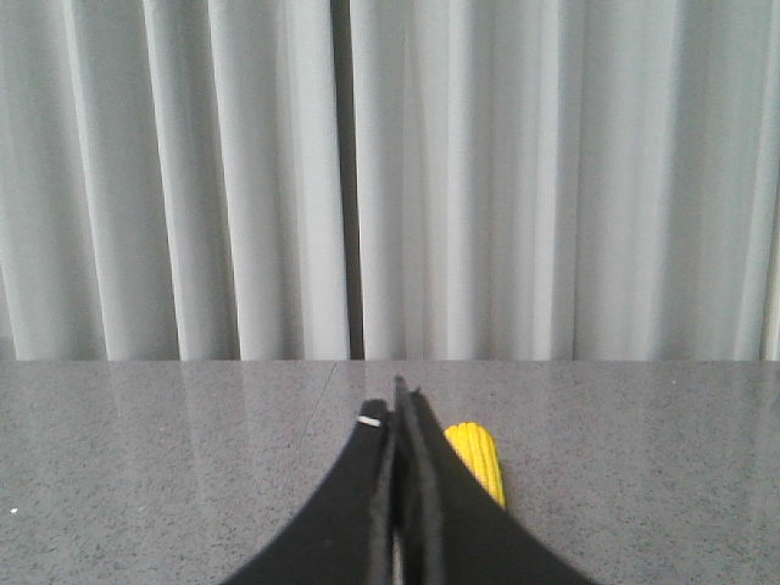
The side-to-side move that centers the gripper on the corn at (469, 439) is 0.07 meters to the right.
The z-distance from the camera to the corn at (469, 439) is 0.51 meters.
